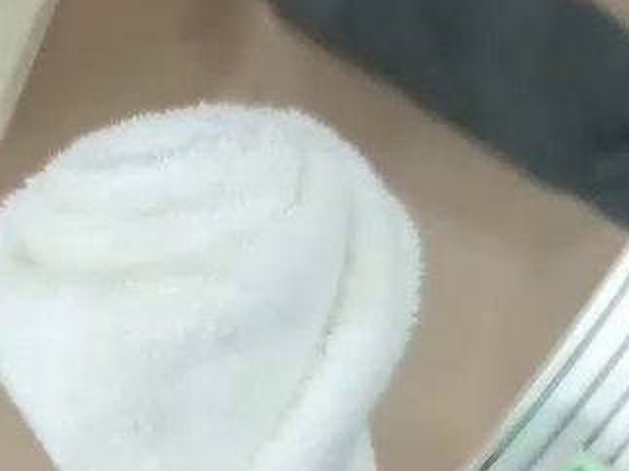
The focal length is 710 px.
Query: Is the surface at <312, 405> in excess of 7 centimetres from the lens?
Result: Yes
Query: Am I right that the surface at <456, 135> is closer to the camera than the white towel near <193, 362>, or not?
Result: No
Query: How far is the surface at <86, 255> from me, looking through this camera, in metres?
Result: 0.102 metres
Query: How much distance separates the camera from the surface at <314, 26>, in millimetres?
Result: 273 millimetres
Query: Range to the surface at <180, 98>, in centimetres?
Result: 33.9 centimetres
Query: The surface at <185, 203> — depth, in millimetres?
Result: 107 millimetres
